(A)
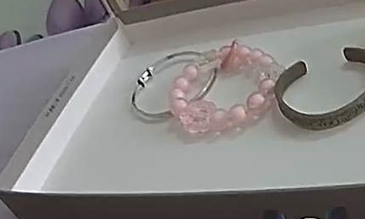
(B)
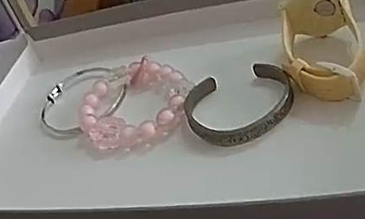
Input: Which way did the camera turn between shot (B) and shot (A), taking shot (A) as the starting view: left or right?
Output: right
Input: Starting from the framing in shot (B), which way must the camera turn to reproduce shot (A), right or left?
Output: left
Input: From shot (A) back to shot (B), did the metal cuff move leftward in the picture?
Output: yes
